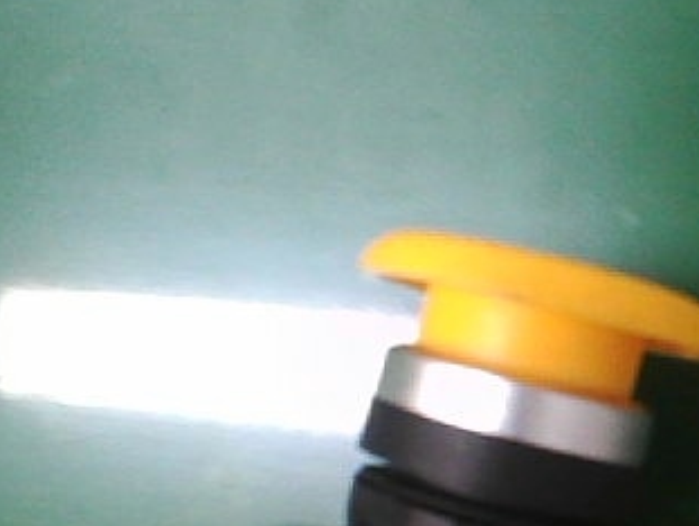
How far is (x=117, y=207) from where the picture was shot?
6.07 inches

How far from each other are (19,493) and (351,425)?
1.87 inches

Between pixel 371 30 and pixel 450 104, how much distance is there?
0.048ft

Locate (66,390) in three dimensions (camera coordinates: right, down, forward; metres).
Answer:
(-0.039, 0.017, 0.153)

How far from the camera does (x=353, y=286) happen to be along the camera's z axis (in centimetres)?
14.6

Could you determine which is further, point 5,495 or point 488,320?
point 5,495

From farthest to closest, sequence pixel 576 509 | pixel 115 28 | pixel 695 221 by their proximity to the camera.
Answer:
pixel 115 28, pixel 695 221, pixel 576 509

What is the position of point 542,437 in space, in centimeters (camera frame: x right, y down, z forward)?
(1.8, 1.6, 10.0)

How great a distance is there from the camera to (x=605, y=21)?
0.463 ft

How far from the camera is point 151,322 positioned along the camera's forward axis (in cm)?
15.1

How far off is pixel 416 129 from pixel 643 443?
5.7 centimetres

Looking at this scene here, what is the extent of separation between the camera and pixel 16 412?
15.4cm

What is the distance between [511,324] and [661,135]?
0.154 ft

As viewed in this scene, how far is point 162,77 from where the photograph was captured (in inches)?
6.09

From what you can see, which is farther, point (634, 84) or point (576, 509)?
point (634, 84)

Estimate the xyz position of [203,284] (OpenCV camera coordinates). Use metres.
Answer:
(-0.020, 0.003, 0.150)

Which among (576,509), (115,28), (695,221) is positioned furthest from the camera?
(115,28)

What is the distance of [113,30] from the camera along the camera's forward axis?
0.16 meters

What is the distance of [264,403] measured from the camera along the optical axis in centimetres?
14.7

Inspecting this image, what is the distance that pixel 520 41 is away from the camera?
0.14 meters

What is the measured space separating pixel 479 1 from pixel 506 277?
56 mm

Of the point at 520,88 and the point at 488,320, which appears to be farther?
the point at 520,88
